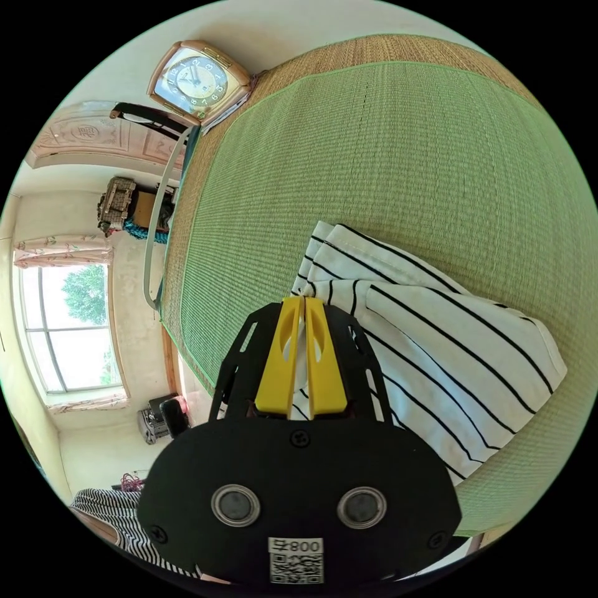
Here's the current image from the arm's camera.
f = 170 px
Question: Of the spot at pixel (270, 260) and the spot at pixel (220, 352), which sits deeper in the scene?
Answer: spot at pixel (220, 352)

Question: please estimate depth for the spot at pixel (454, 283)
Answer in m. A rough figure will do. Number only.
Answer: 0.10

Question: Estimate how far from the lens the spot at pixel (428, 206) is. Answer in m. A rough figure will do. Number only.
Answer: 0.11

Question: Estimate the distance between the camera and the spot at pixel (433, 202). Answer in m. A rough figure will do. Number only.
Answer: 0.11

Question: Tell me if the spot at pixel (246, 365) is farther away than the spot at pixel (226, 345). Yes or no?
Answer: No.

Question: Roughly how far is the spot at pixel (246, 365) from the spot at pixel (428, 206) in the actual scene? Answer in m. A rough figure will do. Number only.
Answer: 0.18

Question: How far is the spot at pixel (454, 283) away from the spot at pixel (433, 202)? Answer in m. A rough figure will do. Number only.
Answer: 0.07

